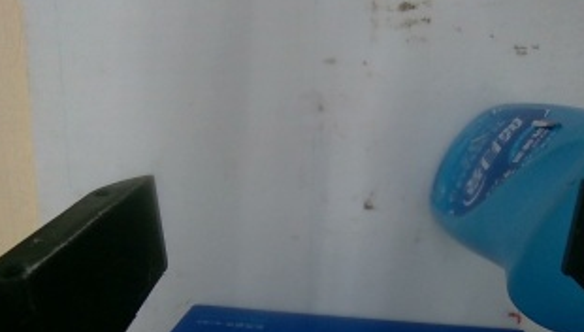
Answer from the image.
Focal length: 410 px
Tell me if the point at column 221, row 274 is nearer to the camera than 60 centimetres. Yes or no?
Yes
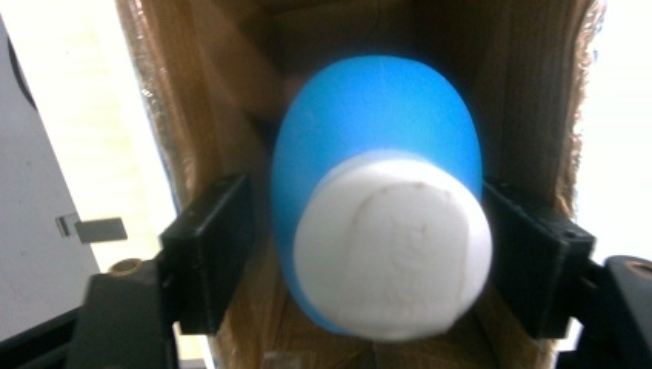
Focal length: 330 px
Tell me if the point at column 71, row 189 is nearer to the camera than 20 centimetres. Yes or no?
No
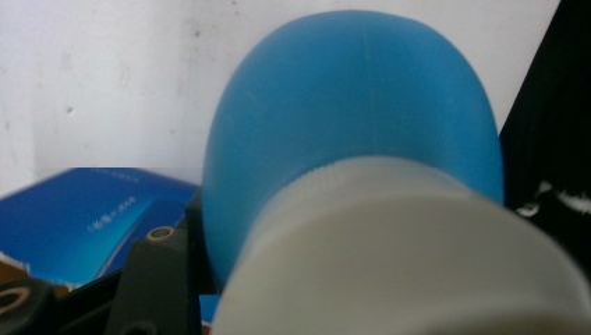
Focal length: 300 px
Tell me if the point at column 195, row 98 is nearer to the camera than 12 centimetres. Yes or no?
No
